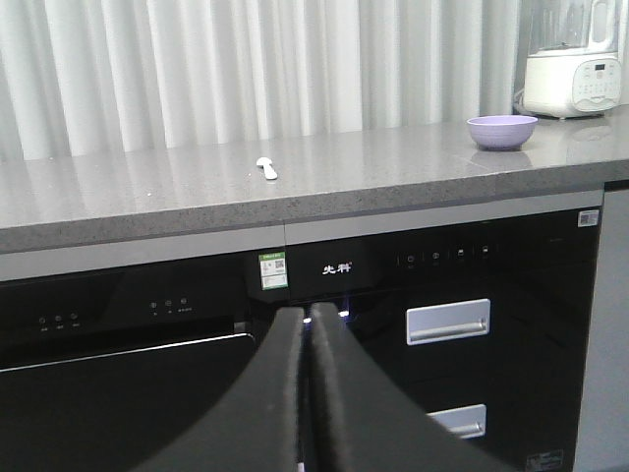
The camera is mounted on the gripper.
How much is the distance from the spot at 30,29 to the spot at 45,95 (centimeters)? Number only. 16.5
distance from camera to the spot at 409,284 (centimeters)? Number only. 87.1
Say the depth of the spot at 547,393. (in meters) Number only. 0.993
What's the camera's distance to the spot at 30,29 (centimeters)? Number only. 125.2
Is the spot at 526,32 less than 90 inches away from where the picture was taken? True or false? True.
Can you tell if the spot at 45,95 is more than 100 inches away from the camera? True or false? False.
